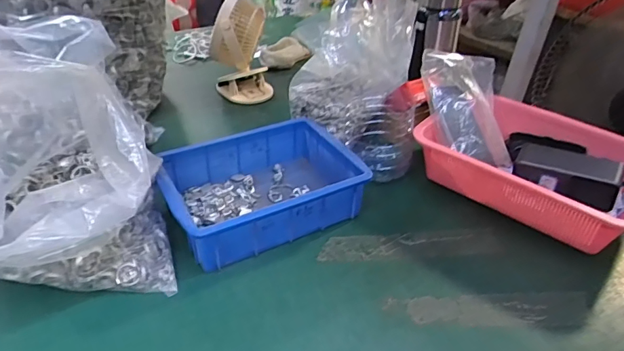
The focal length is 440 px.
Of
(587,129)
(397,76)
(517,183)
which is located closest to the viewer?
(517,183)

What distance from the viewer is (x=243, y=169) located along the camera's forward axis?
656 millimetres

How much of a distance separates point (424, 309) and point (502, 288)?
0.11 metres

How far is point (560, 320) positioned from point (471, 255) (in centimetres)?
11.9

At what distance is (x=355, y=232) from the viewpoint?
577 millimetres

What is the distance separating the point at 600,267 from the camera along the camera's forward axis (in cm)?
54.0

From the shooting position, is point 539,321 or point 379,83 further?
point 379,83

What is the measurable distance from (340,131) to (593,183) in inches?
13.81

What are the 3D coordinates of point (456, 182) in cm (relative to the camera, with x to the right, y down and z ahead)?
(20.3, 1.0, 62.2)

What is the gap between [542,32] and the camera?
2.102 ft

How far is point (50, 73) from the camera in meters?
0.44

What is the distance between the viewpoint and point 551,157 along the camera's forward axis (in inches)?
26.31

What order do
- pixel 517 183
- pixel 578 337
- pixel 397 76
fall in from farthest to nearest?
pixel 397 76 > pixel 517 183 > pixel 578 337

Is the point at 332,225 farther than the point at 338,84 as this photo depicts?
No

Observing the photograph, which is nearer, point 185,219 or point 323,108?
point 185,219

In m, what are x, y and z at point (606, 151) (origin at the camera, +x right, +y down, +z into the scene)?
(0.450, -0.037, 0.676)

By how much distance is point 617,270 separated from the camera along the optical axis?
0.54 meters

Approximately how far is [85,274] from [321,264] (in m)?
0.26

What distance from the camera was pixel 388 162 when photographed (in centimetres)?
69.3

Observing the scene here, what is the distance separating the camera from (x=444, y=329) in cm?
45.1

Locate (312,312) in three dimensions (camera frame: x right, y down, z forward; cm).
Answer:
(0.0, 14.6, 47.1)

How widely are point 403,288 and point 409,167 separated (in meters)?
0.21

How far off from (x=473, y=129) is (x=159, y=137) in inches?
19.56
